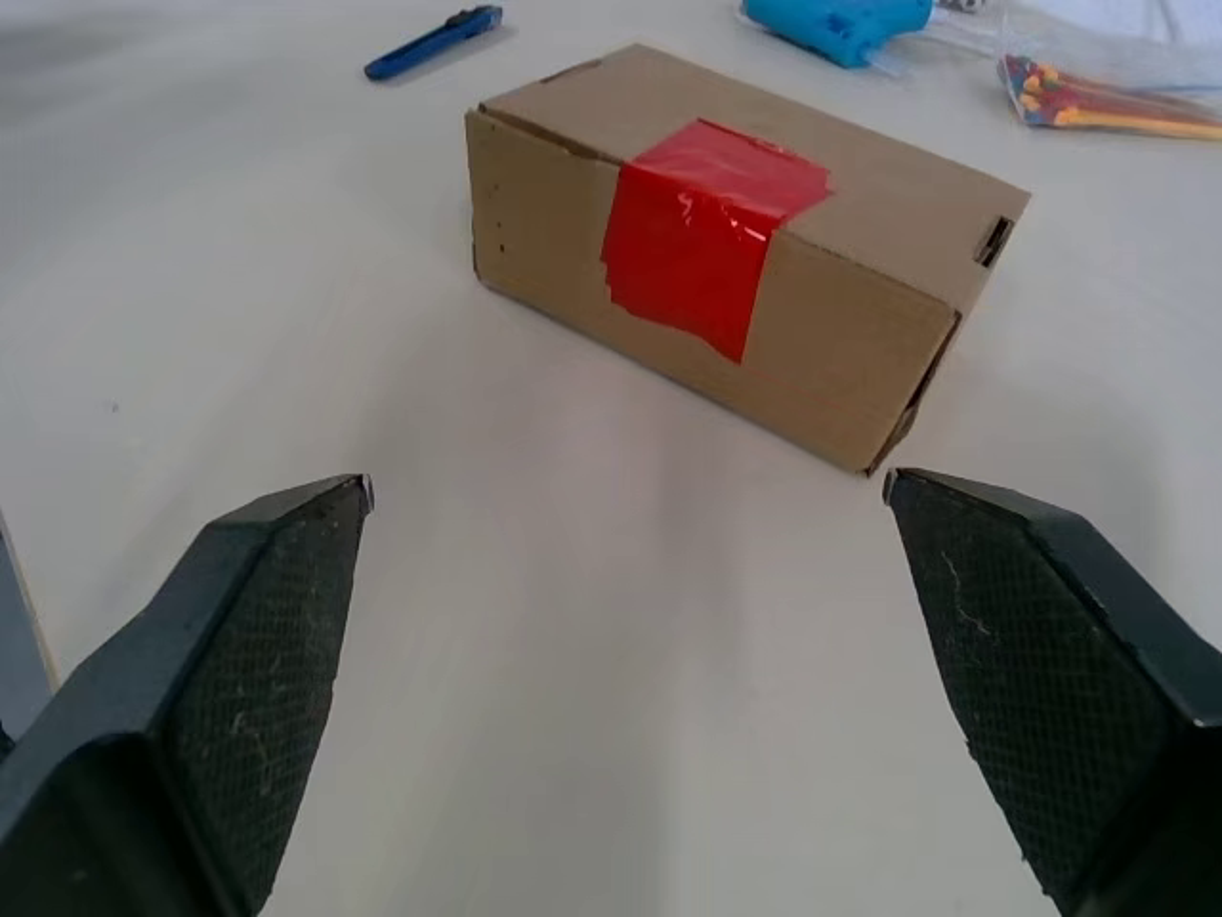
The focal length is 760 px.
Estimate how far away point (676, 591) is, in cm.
19.4
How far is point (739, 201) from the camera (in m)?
0.20
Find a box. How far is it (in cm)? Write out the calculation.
Position in the image: (766, 287)
Edges: (488, 101), (953, 340)
Apparent size = sqrt((953 - 488)**2 + (340 - 101)**2) = 523 px
Real size ~ 14.9 cm
Depth = focal length * real size / apparent size = 760 * 14.9 / 523 = 21.7 cm
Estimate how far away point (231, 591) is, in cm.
6.5
